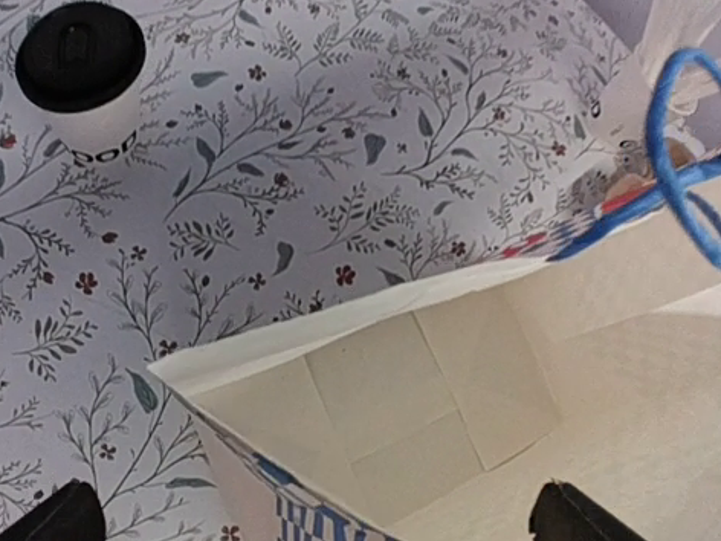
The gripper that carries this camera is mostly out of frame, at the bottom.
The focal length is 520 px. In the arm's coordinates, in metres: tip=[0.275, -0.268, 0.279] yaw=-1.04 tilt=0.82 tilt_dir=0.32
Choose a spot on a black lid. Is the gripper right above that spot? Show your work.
Black lid: pixel (81, 55)
Going straight down, the gripper lands at: (235, 459)
Offset right in the image ≈ -0.118 m
Offset up in the image ≈ 0.233 m
Image right, in the arm's axes = (cos(yaw), sin(yaw)) = (cos(-1.04), sin(-1.04)) = (0.506, -0.862)
Image up, in the arm's axes = (-sin(yaw), cos(yaw)) = (0.862, 0.506)
Move = offset right * image right + offset up * image up = -0.118 * (0.506, -0.862) + 0.233 * (0.862, 0.506) = (0.141, 0.220) m
New position = tip + move = (0.275, -0.268) + (0.141, 0.220) = (0.416, -0.048) m
Length of the move = sqrt(0.141^2 + 0.220^2) = 0.261 m
Lined up (within 0.02 m)? 0.261 >= 0.02, so no
